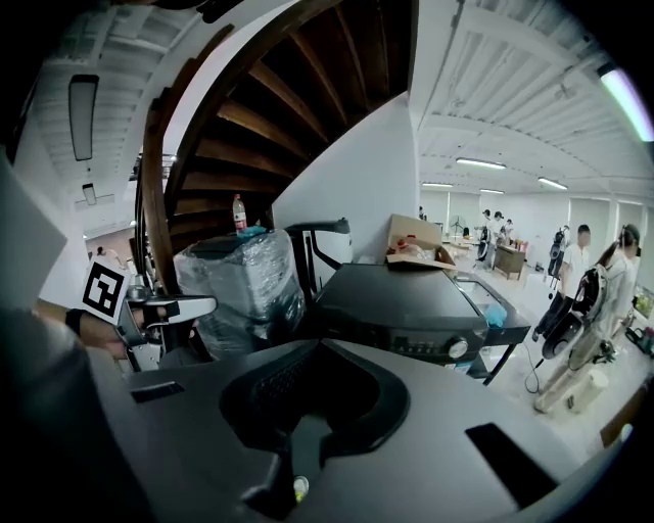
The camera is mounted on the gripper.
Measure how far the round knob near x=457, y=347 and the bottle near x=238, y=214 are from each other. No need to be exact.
41 in
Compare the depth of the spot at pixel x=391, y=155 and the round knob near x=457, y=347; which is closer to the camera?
The round knob near x=457, y=347
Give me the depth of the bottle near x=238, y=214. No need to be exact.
29 in
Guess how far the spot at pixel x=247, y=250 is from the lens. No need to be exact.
24 in
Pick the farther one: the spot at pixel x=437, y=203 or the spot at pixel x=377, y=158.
The spot at pixel x=437, y=203
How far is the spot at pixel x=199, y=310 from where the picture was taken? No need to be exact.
7 in
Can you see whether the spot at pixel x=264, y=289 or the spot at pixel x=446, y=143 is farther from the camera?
The spot at pixel x=446, y=143
